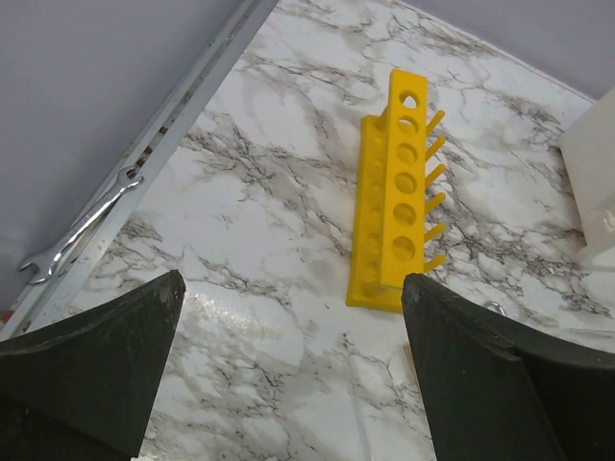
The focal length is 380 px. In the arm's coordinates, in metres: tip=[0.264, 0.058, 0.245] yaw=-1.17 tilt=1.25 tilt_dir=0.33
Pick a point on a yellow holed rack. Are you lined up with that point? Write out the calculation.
Yellow holed rack: pixel (389, 206)
Where the gripper would land if lowered vertically: (251, 339)
Gap right in the picture ≈ 0.108 m
Gap up in the picture ≈ 0.106 m
Picture right, in the arm's axes = (cos(yaw), sin(yaw)) = (cos(-1.17), sin(-1.17)) = (0.390, -0.921)
Picture up, in the arm's axes = (-sin(yaw), cos(yaw)) = (0.921, 0.390)
Move = gap right × picture right + gap up × picture up = 0.108 × (0.390, -0.921) + 0.106 × (0.921, 0.390) = (0.140, -0.058) m
New position = tip + move = (0.264, 0.058) + (0.140, -0.058) = (0.404, 0.000) m
Length of the move = √(0.140² + (-0.058)²) = 0.152 m
Lined up (within 0.02 m)? 0.152 ≥ 0.02, so no
